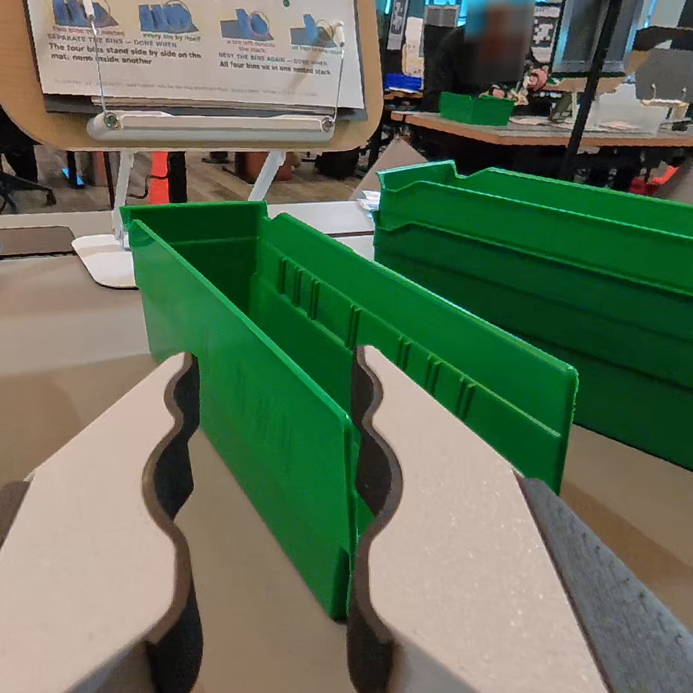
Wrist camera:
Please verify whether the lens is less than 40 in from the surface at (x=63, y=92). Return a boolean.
true
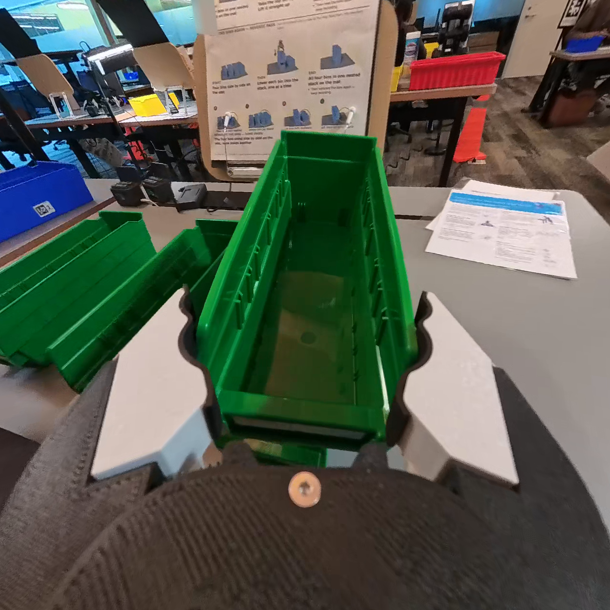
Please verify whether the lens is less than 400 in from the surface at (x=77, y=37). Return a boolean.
true
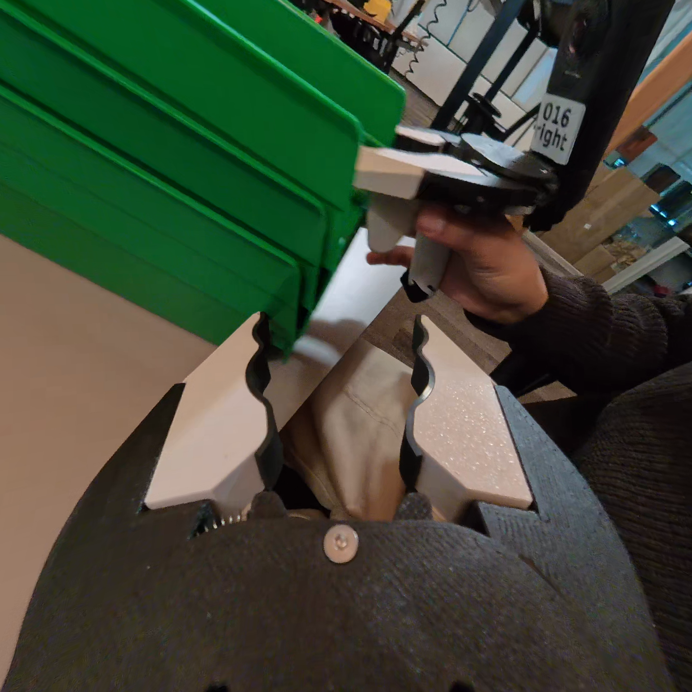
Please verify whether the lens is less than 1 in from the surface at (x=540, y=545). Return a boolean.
false
